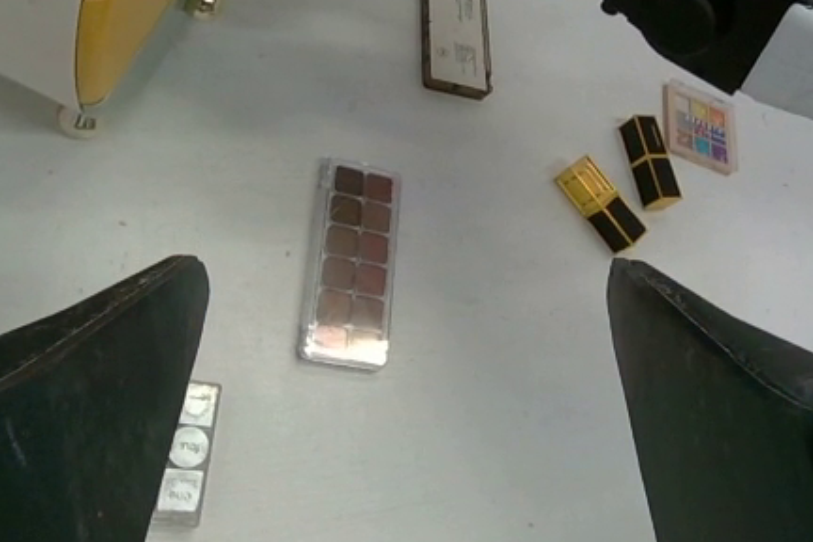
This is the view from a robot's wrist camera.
the lipsticks near <605, 202> lateral position vs fingertips:
right: 0.13 m
jaw tips to the lipsticks near <605, 202> forward along the tool axis:
0.26 m
